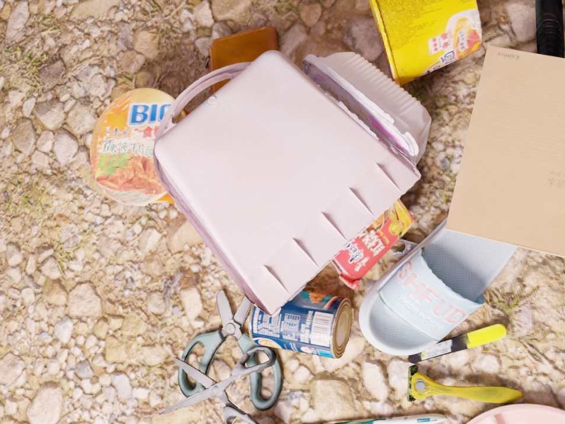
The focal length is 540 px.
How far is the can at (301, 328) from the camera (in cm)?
66.9
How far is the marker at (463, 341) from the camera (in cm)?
64.4
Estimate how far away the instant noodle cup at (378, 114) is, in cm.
64.6
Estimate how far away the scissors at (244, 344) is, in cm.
72.9
